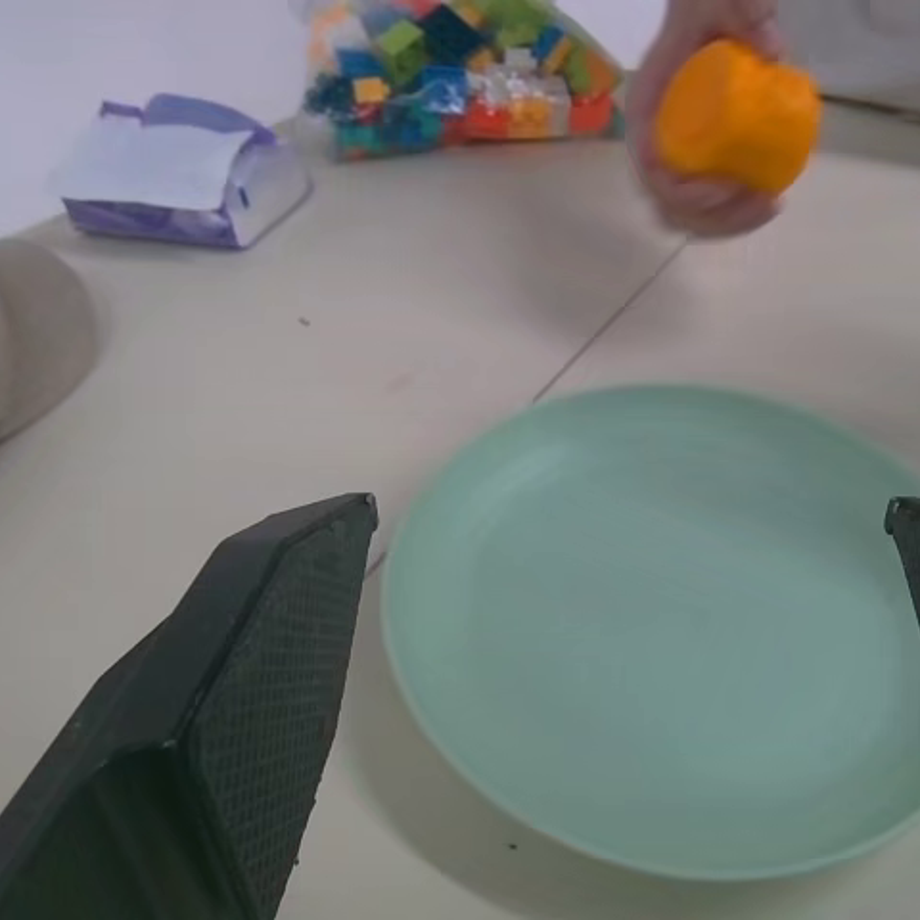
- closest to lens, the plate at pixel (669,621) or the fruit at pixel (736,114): The plate.
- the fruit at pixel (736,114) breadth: 7.3 centimetres.
